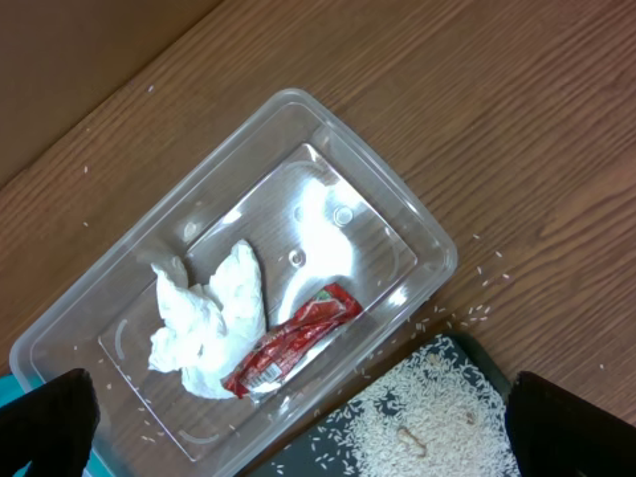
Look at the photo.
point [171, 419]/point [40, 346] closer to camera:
Point [40, 346]
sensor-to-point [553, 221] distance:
40.6 cm
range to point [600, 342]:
39.4 cm
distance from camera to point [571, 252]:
40.3 cm
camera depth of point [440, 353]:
39.0 cm
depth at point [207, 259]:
41.7 cm
